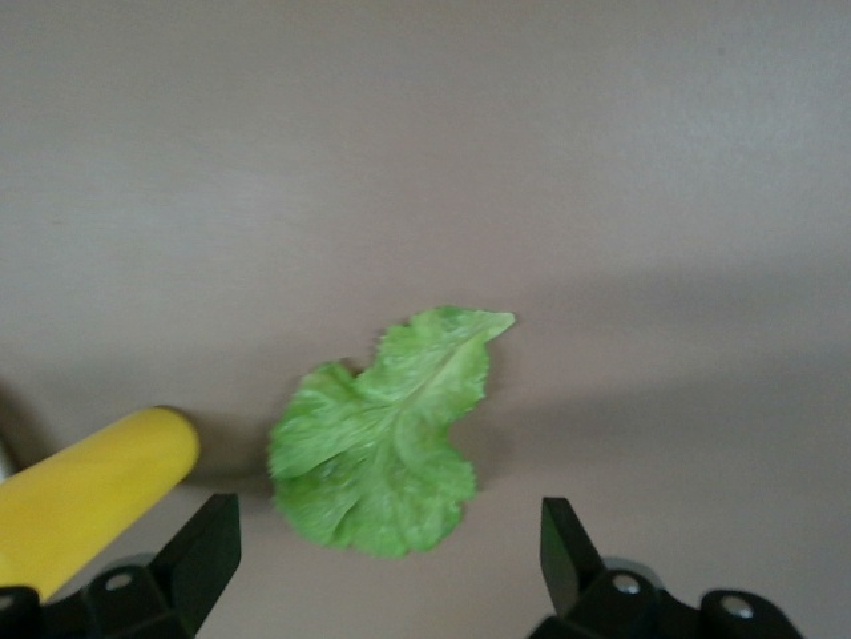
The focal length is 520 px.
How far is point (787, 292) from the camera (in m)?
0.278
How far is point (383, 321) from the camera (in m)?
0.286
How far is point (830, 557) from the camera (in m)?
0.300
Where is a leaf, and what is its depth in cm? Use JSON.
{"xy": [370, 478], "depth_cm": 29.4}
